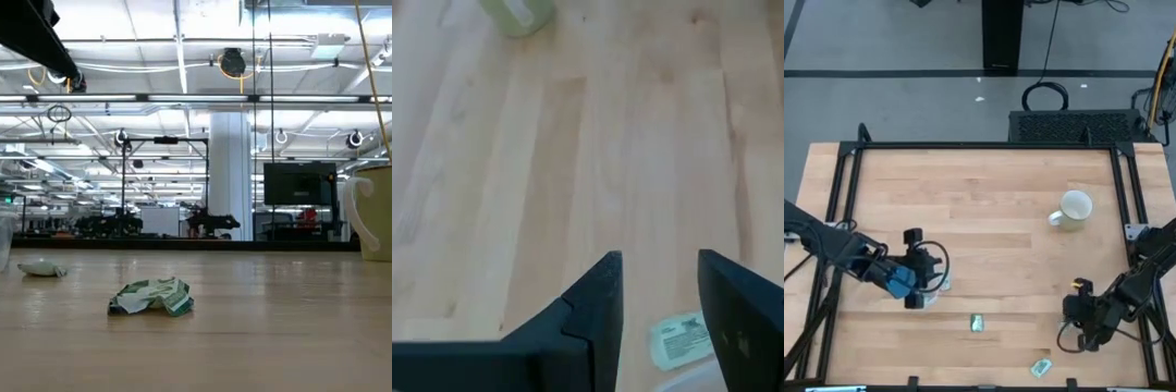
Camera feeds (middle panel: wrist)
finger alignment to the pale packet @ (678,338):
right: 27 mm, then down: 118 mm
fingertip approach distance the pale packet @ (678,338):
100 mm
